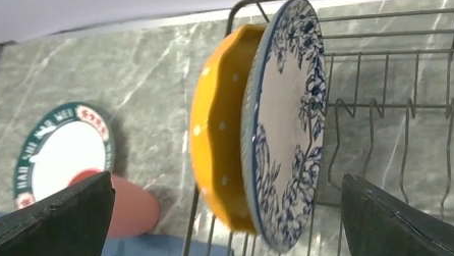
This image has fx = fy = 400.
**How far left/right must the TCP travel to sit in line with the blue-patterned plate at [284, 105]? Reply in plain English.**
The sideways correction needed to align the end effector with the blue-patterned plate at [284, 105] is 0.045 m to the right.

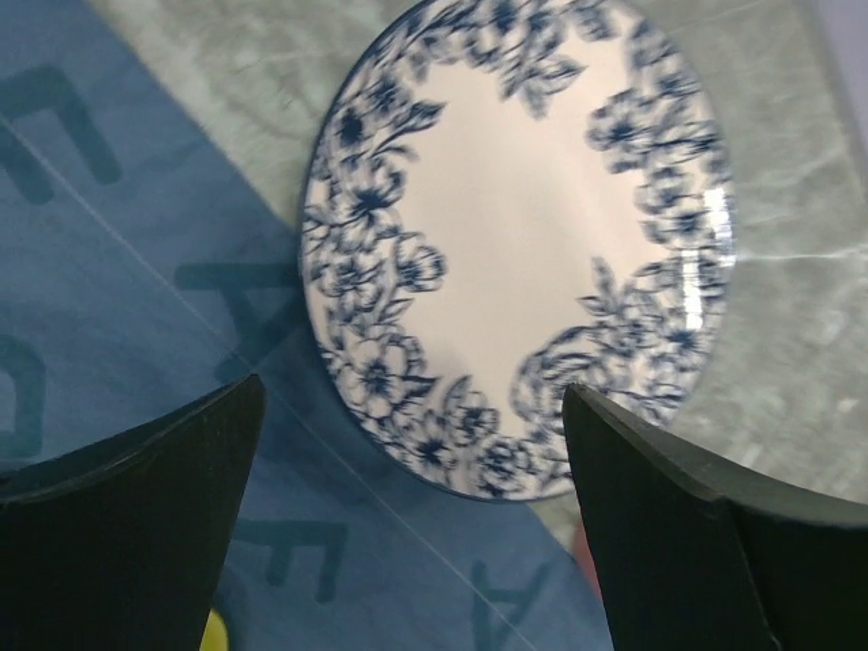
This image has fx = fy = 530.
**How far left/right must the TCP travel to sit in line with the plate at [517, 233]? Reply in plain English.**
The sideways correction needed to align the end effector with the plate at [517, 233] is 0.042 m to the right.

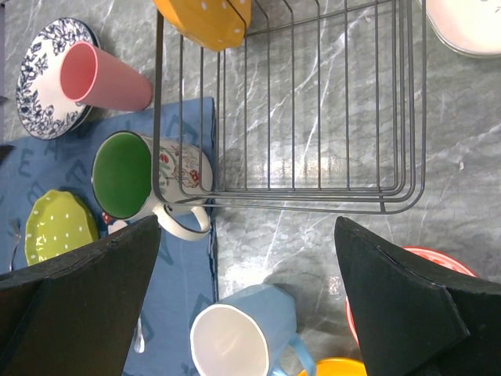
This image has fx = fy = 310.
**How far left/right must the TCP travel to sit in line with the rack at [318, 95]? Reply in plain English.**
The sideways correction needed to align the end effector with the rack at [318, 95] is 0.076 m to the right.

